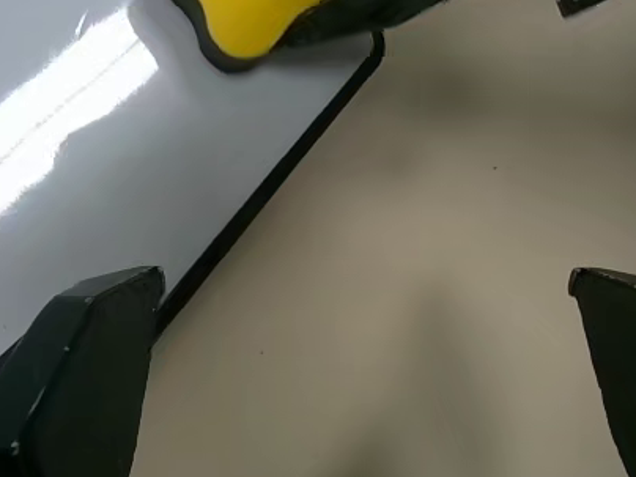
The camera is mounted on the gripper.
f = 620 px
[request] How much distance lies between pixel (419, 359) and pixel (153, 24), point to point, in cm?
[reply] Roughly 11.4 centimeters.
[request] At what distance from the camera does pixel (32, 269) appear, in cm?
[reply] Roughly 13.4 centimeters.
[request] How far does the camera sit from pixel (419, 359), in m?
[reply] Roughly 0.168 meters.
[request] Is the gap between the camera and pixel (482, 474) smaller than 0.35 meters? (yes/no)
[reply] Yes.
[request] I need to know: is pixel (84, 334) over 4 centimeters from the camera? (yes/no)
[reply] Yes.
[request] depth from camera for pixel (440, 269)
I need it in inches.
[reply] Roughly 7.1 inches.
